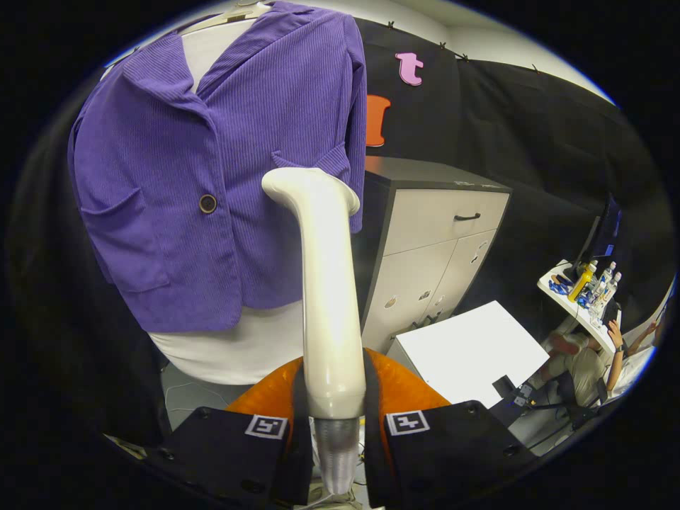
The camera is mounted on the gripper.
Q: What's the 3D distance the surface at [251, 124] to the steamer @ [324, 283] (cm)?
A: 23.6 centimetres
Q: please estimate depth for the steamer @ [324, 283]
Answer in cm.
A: 12.8 centimetres
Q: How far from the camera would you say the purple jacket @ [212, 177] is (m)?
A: 0.228 metres
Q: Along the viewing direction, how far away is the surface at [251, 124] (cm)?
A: 21.9 centimetres
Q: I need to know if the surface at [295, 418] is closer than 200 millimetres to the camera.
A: yep
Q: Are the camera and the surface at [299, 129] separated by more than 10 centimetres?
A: yep
